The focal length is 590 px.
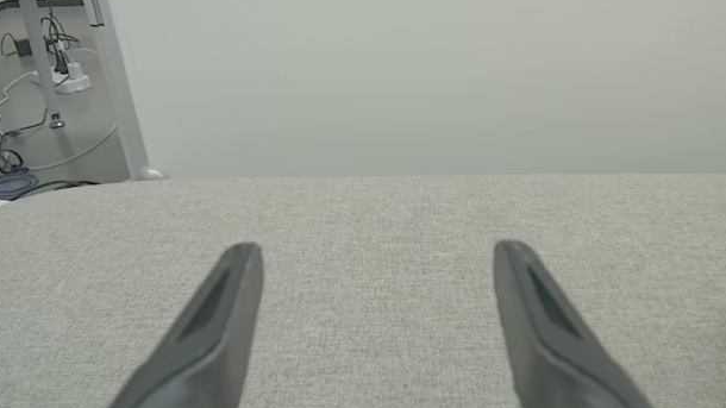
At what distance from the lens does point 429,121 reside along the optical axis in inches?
26.65

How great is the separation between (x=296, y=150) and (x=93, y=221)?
33.3 centimetres

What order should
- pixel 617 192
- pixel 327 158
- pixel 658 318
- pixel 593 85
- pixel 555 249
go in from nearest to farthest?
pixel 658 318, pixel 555 249, pixel 617 192, pixel 593 85, pixel 327 158

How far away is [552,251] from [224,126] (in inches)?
18.61

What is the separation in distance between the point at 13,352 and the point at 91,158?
124.6 cm

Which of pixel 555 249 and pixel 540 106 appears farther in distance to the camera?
pixel 540 106

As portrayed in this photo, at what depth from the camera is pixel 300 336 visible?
0.28 metres

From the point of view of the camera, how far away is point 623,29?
0.61 metres

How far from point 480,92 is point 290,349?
458 mm

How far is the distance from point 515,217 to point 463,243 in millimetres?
50

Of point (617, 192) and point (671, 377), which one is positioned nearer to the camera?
point (671, 377)

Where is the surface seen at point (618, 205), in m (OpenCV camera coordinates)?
(0.170, 0.001, 0.387)

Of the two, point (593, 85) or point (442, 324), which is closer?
point (442, 324)

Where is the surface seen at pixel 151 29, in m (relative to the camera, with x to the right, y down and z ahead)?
(-0.234, -0.195, 0.645)

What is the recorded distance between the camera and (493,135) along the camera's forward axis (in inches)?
26.74

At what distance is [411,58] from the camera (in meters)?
0.64

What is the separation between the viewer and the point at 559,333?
0.272ft

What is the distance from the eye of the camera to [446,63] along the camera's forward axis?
0.64 meters

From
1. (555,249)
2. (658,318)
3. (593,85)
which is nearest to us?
(658,318)

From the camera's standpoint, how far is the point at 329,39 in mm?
635

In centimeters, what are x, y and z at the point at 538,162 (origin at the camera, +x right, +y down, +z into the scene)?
(20.7, -4.9, 68.8)

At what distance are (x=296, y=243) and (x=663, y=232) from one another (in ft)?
0.73

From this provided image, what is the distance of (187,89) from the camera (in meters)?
0.68
